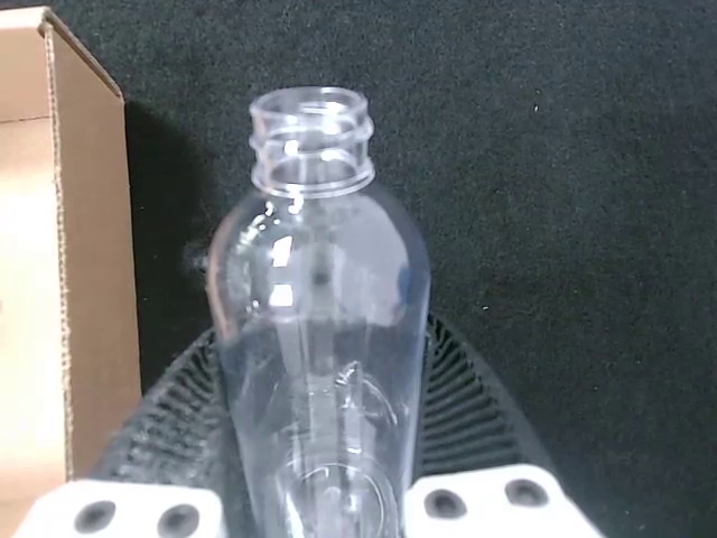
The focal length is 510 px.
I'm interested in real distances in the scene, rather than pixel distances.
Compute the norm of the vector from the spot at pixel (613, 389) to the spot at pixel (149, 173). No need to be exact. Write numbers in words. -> nineteen centimetres
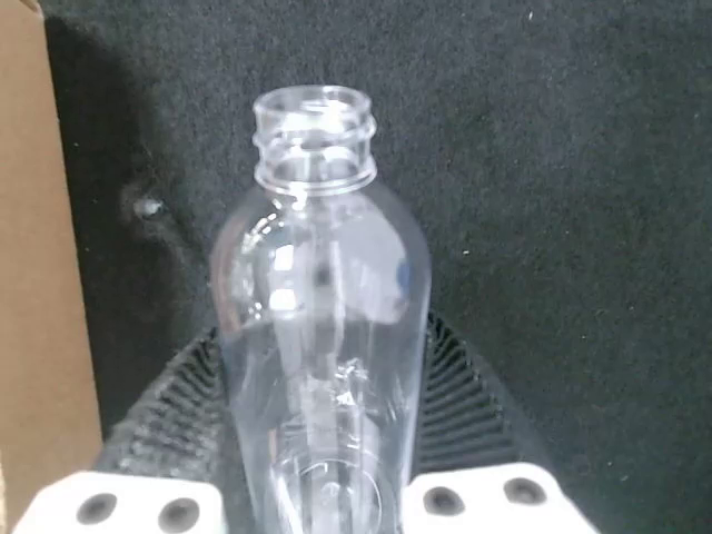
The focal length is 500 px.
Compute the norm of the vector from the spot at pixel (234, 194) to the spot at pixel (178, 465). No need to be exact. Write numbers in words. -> ten centimetres
